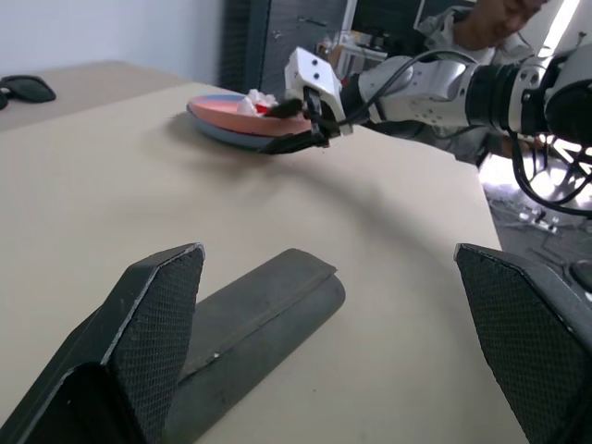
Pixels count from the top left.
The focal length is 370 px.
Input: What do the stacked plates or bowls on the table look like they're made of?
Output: They look like they're made of plastic.
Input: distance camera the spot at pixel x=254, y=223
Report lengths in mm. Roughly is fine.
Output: The distance from the camera to the spot at pixel x=254, y=223 comes out to 365 mm.
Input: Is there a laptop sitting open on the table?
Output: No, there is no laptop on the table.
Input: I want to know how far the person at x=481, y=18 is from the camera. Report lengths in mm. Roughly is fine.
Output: Seen from the camera, the person at x=481, y=18 lies at a depth of 948 mm.
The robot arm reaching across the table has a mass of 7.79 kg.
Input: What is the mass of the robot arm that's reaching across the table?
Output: 7.79 kg
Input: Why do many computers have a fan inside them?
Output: A fan moves air over hot parts such as the processor to keep them from overheating.
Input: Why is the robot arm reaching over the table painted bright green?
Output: It isn't green; the arm is white or light grey with black parts.
